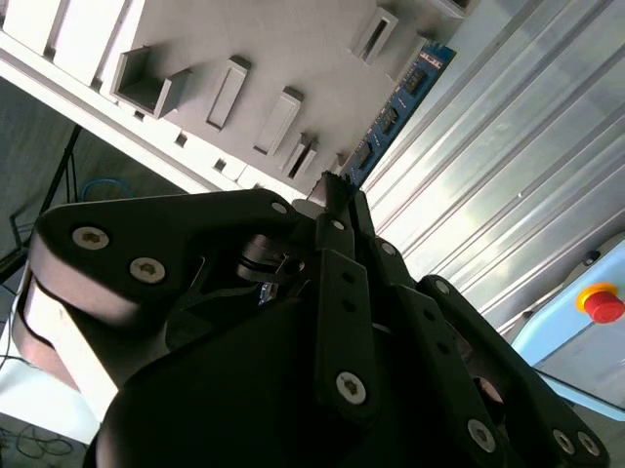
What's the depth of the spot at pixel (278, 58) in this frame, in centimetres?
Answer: approximately 29.7 centimetres
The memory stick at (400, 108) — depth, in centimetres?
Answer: approximately 14.4 centimetres
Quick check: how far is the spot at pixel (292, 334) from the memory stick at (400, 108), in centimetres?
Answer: approximately 9.9 centimetres
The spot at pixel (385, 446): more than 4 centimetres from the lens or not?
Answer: yep
